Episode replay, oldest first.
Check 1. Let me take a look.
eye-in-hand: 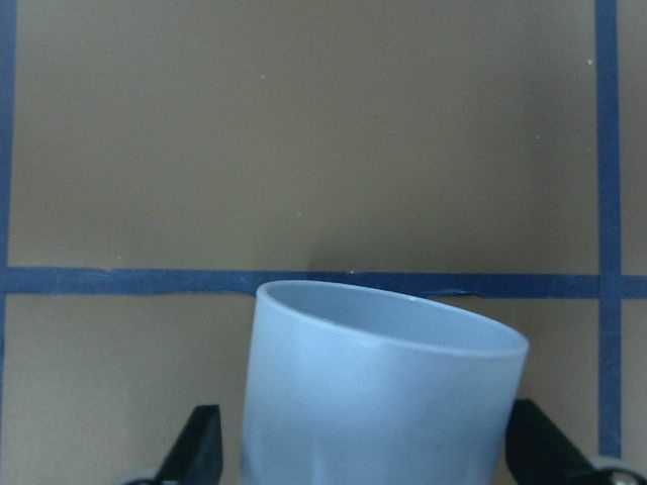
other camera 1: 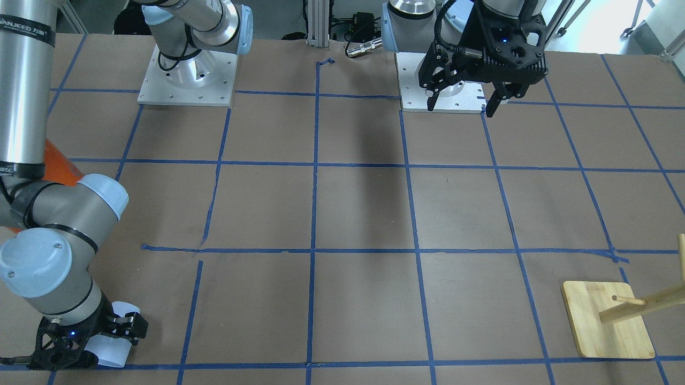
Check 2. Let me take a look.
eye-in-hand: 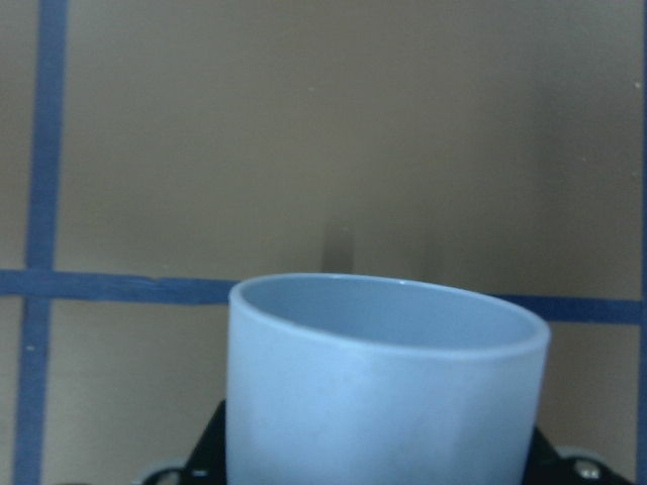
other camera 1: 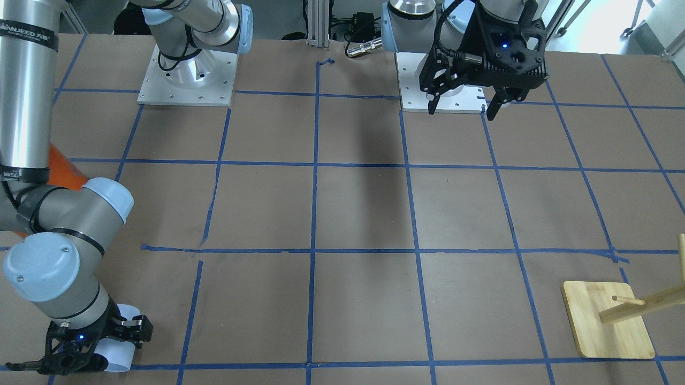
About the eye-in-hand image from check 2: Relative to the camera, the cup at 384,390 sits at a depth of 9.4 cm.
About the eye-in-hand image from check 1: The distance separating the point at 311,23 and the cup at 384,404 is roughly 14.5 cm.
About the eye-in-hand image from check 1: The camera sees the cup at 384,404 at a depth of 11.2 cm.
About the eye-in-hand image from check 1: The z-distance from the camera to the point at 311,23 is 18.3 cm.
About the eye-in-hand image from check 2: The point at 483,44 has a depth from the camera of 18.8 cm.
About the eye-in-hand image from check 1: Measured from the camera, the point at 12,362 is 16.8 cm away.
